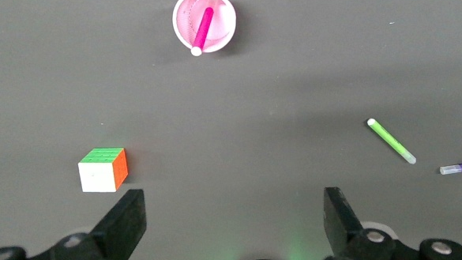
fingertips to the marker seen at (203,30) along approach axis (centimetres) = 29.9
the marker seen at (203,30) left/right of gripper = left
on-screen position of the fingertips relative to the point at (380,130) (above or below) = below
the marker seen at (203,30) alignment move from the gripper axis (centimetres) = 6.7 to the left / 12.8 up
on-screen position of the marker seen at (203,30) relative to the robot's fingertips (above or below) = above
